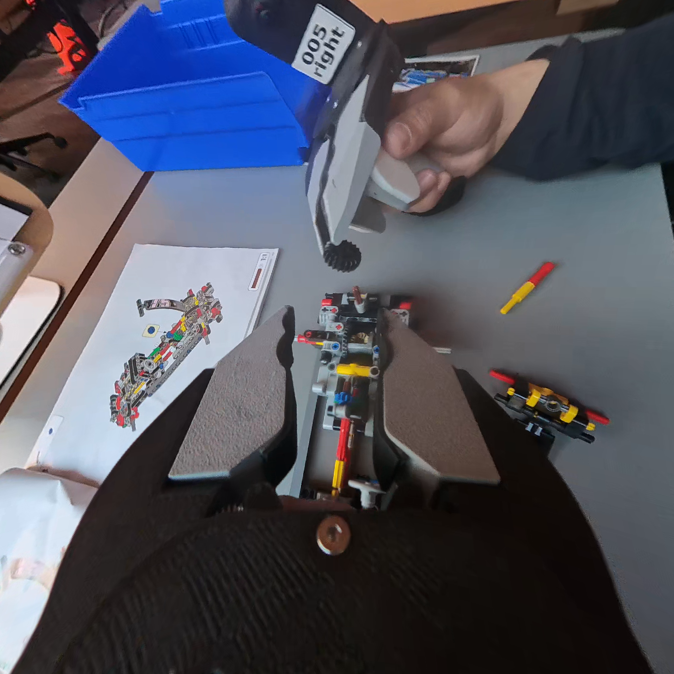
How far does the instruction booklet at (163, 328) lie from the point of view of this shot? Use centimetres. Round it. 29 centimetres
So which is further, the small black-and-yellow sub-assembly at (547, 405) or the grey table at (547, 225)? the grey table
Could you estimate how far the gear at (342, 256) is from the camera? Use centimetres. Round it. 15 centimetres
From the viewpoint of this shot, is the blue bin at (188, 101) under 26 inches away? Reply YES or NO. YES
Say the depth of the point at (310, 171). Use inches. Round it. 8 inches
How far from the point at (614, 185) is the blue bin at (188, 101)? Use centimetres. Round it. 41 centimetres
